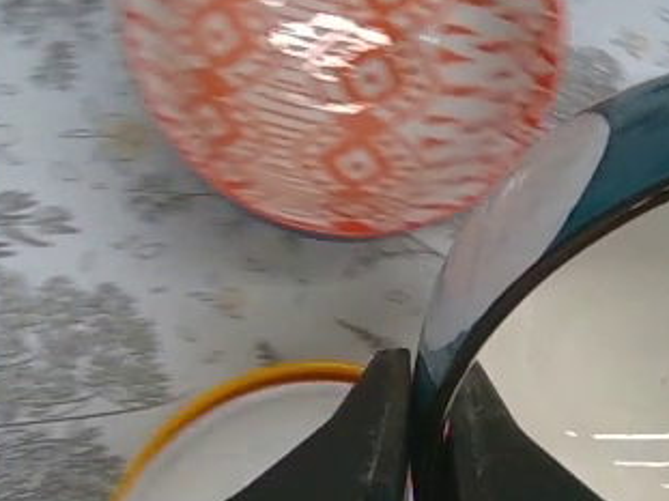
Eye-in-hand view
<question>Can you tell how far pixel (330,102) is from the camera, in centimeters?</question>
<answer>26.7 centimeters.</answer>
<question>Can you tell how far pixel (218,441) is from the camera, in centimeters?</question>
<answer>23.6 centimeters.</answer>
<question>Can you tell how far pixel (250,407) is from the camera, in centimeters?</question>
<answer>23.4 centimeters.</answer>
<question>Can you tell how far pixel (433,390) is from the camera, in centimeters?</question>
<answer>11.5 centimeters.</answer>
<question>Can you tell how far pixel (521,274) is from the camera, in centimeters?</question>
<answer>10.5 centimeters.</answer>
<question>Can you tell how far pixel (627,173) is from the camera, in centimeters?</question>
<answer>10.2 centimeters.</answer>
